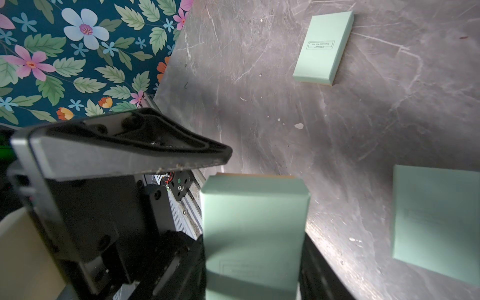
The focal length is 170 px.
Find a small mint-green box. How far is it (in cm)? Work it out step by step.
Pixel: (330, 27)
Edge pixels: (304, 39), (343, 52)
Apparent span = √((343 - 304)² + (52 - 39)²) = 41 px
Physical span ≈ 5.2 cm
Distance = focal length × physical span / apparent span = 170 × 5.2 / 41 = 21.6 cm
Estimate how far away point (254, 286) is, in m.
0.089
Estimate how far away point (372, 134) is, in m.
0.196
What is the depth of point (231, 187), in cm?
8.3
